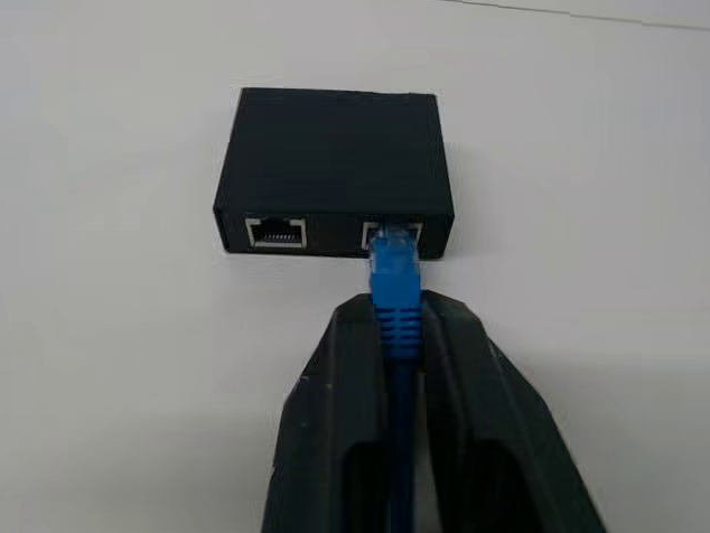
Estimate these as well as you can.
Report the point-to-point distance between the spot at pixel (x=493, y=286) and the small black box at (x=336, y=168). [centimeters] Round it.
=> 5 centimetres.
camera to the small black box at (x=336, y=168) distance pls
[centimeters] Round it.
=> 11 centimetres.
Which is nearer in depth, the spot at pixel (x=497, y=260) or the spot at pixel (x=374, y=321)?
=> The spot at pixel (x=374, y=321).
From the camera, how far is the spot at pixel (x=321, y=264) in centimeters? Round it.
=> 12 centimetres.
